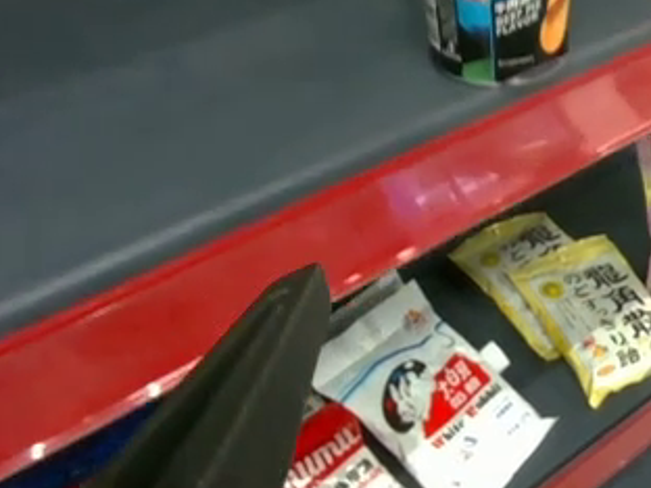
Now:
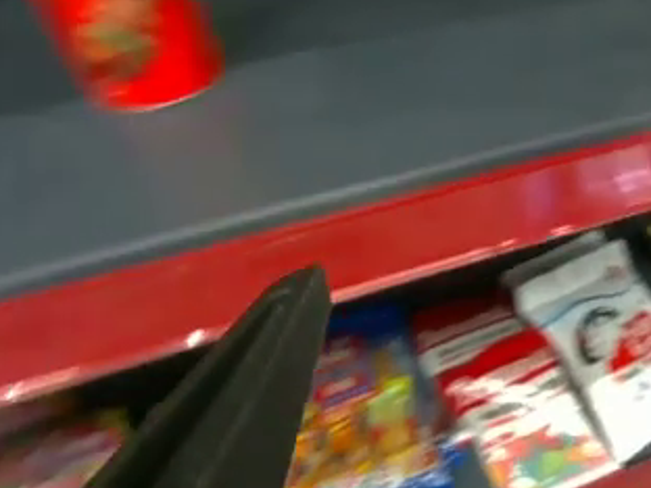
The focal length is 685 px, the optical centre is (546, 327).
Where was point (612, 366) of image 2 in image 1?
[430, 427]
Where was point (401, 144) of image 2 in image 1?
out of view
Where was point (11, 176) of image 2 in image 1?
out of view
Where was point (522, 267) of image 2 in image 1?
[312, 333]
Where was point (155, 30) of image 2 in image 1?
out of view
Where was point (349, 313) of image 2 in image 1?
[103, 439]
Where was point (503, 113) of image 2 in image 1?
[101, 209]
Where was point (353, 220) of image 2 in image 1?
out of view
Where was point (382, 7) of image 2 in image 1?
out of view
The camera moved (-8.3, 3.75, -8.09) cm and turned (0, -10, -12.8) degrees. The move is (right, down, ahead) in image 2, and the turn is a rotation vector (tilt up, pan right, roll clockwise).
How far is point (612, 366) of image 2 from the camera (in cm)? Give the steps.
In image 1: (430, 427)
Lens distortion: small
Without the rotation = (430, 427) rotated by (0, 10, 12.8) degrees = (531, 411)
Parallax in x = 531 - 612 = -81 px
Pixels from centre = 531 - 546 = -15 px
Depth = (focal length · move right - pixels from centre · move ahead) / parallax = (685 · (-8.3) - (-15) · (-8.09)) / (-81) = (-5685.5 - 121.35) / (-81) = -5806.85 / (-81) = 71.7 cm
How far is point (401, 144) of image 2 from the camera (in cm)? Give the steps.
In image 1: out of view, so can't triangulate
Depth by eye ≈ 34.1 cm
